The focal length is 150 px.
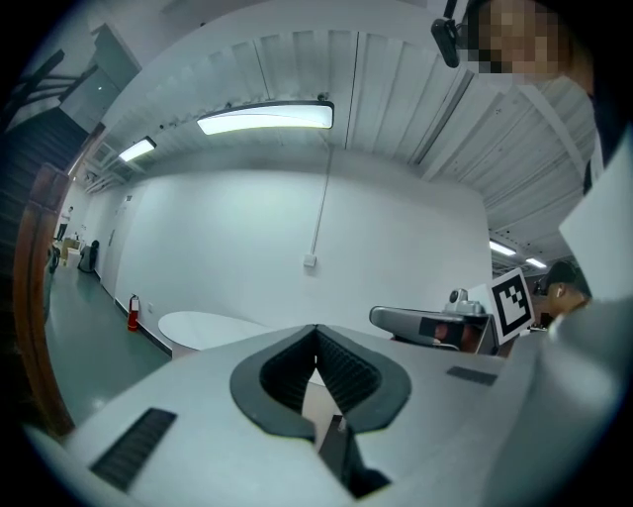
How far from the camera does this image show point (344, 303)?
111.2cm

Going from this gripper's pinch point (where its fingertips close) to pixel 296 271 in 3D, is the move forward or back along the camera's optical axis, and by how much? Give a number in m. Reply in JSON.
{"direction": "forward", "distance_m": 1.066}

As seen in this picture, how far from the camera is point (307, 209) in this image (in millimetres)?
1279

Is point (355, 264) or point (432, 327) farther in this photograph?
point (355, 264)

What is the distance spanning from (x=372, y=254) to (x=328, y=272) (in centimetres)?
38.5

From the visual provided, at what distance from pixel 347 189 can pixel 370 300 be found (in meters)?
0.991

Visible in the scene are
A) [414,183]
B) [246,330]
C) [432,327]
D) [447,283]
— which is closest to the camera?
[432,327]

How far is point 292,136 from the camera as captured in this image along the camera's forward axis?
135.6cm

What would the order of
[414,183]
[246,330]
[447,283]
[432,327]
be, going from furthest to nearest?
[414,183]
[447,283]
[246,330]
[432,327]

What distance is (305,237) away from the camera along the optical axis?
1.229m

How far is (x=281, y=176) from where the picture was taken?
4.487ft

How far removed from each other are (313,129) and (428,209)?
1.396 meters

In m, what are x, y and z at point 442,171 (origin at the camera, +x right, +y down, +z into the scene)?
(1.432, -0.944, 1.292)

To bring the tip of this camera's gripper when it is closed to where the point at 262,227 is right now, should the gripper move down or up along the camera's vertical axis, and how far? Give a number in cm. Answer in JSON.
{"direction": "up", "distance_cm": 28.9}

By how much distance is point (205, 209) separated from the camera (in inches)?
53.26

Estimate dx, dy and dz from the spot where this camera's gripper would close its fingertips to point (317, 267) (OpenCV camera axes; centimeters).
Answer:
(-0.8, 5.8, 106.4)

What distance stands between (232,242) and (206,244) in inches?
12.73

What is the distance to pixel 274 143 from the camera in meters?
1.471

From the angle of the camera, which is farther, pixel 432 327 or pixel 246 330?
pixel 246 330

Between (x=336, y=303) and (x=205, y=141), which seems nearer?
(x=336, y=303)

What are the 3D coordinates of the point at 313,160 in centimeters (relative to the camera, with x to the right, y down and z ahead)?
(-5.1, -95.6, 139.1)

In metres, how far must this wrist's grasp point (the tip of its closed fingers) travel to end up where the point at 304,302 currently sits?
1.072

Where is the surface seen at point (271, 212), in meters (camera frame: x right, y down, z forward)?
(-0.420, -0.375, 1.292)

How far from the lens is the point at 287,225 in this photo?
1258 millimetres

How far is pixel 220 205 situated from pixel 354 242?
54.44 inches

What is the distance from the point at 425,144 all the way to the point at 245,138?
1963 mm

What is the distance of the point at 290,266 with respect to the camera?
118.6cm
